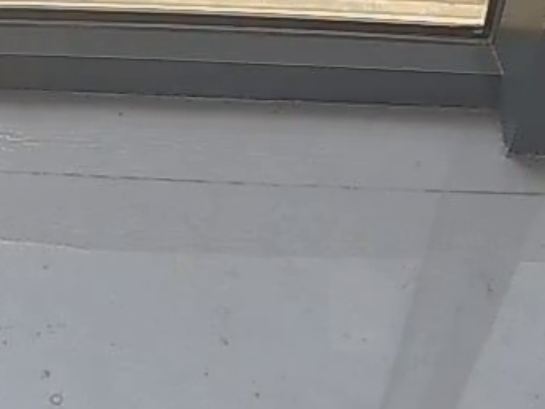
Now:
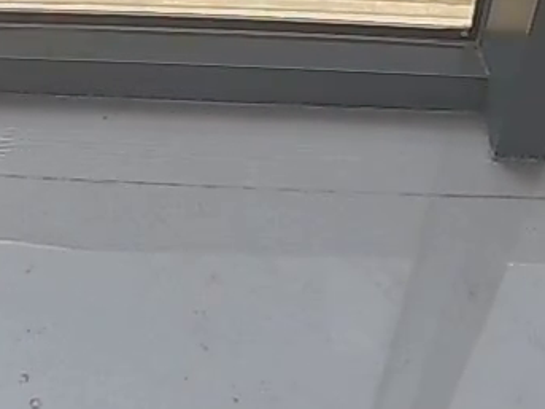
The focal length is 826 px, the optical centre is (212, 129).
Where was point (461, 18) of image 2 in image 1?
[469, 16]
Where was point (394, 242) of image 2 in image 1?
[405, 238]
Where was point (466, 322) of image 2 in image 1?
[478, 316]
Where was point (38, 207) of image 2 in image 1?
[51, 205]
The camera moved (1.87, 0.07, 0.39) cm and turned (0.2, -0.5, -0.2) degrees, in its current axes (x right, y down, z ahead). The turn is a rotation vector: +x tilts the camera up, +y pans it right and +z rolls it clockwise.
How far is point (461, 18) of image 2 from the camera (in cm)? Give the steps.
Same point in image 1: (469, 16)
Lens distortion: too large to triangulate
Estimated depth ≈ 96.8 cm
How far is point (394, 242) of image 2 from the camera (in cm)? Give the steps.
Same point in image 1: (405, 238)
Lens distortion: small
Corrected for the turn = (405, 238) rotated by (-0.2, 0.5, 0.2) degrees = (412, 242)
Parallax in x = 412 - 394 = 18 px
Pixels from centre = 412 - 212 = 200 px
Depth = (focal length × move right - pixels from centre × move ahead) / parallax = (826 × 1.87 - 200 × 0.39) / 18 = (1544.62 - 78) / 18 = 1466.62 / 18 = 81.5 cm
